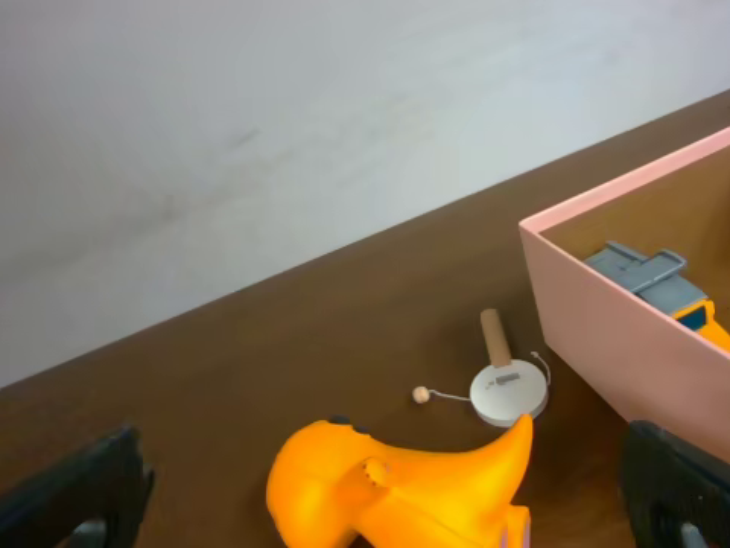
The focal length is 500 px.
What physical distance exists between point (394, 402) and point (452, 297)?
0.129m

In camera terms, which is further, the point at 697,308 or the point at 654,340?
the point at 697,308

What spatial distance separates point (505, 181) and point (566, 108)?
0.378 feet

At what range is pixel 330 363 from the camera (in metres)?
0.437

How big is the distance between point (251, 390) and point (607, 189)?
0.331 m

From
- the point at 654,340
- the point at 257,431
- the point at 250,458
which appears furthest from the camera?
the point at 257,431

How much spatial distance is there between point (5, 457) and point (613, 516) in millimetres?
556

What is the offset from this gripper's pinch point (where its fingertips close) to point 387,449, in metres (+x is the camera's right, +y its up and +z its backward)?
(0.008, -0.056, -0.157)

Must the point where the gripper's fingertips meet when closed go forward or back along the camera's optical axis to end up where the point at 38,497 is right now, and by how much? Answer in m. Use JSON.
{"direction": "back", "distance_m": 0.026}

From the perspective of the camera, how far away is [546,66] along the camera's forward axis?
1.901ft

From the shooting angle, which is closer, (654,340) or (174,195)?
(654,340)

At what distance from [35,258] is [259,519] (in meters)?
0.452

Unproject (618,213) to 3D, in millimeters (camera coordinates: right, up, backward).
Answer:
(167, 39, -316)

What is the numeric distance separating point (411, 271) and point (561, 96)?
0.300 m

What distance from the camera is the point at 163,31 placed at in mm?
513

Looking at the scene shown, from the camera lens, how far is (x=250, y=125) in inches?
22.13

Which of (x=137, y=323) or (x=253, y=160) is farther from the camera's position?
(x=137, y=323)

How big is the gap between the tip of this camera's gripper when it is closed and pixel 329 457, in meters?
0.174

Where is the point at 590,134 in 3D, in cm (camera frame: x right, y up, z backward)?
(29.2, 18.0, -62.3)

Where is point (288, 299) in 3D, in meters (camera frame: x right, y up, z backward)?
(-0.087, -0.029, -0.573)

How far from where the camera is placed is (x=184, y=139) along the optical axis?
1.831ft

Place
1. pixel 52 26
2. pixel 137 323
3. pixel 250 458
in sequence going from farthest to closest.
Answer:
pixel 137 323 → pixel 52 26 → pixel 250 458

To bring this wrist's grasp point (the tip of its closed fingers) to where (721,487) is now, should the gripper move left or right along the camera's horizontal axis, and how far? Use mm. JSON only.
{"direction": "right", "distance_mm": 46}

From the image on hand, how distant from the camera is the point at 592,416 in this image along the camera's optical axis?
290mm

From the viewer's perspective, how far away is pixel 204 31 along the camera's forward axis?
51.7cm

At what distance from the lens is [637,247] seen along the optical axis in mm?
330

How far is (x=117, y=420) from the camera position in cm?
48.4
